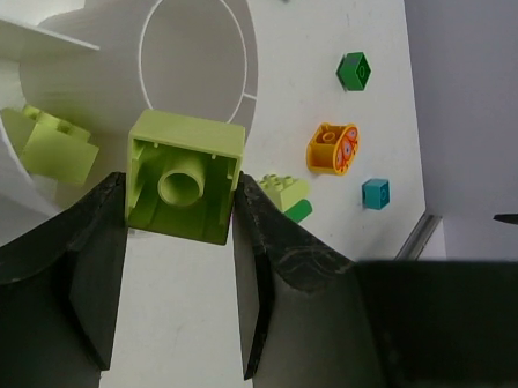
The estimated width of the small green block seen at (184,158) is 0.03 m.
